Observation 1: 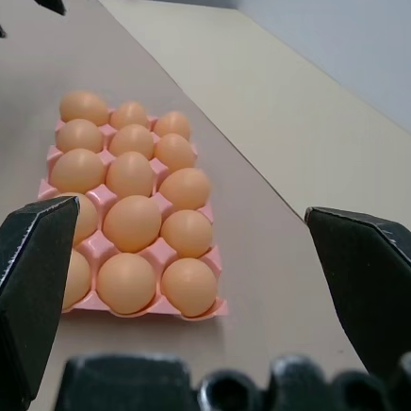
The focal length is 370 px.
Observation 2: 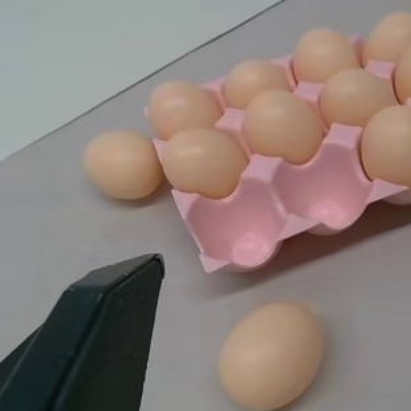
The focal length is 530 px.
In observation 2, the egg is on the right.
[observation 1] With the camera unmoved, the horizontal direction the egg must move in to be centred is right.
